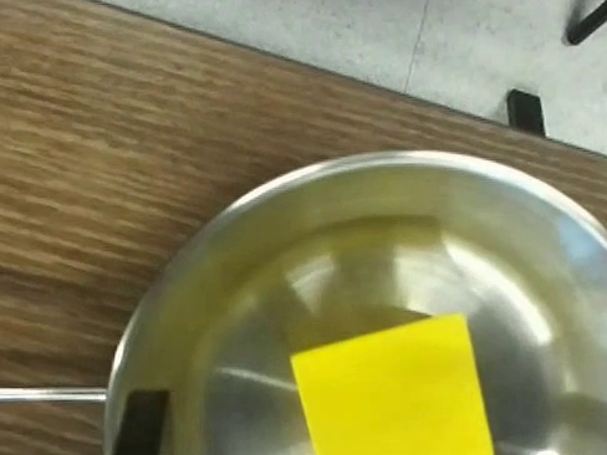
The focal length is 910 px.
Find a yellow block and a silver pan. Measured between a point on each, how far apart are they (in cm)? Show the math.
Yellow block: at (391, 388), depth ≈ 20.9 cm
Silver pan: at (375, 243), depth ≈ 22.2 cm
Gap across the image ≈ 3.5 cm
Depth gap = 22.2 − 20.9 = 1.3 cm
Total distance = √(gap across the image² + depth gap²) = √(3.5² + 1.3²) = 3.7 cm
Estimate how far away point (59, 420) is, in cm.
23.6
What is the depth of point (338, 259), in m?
0.223
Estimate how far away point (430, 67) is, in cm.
91.5
